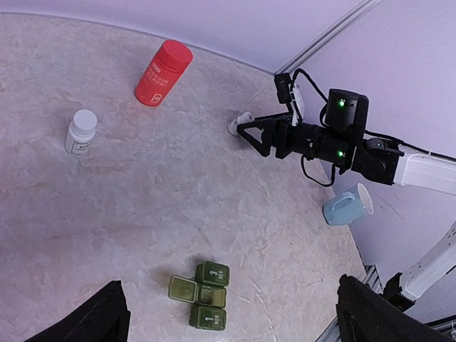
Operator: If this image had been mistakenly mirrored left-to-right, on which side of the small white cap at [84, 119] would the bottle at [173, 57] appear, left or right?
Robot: left
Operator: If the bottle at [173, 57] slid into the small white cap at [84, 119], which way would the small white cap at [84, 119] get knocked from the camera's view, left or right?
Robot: left
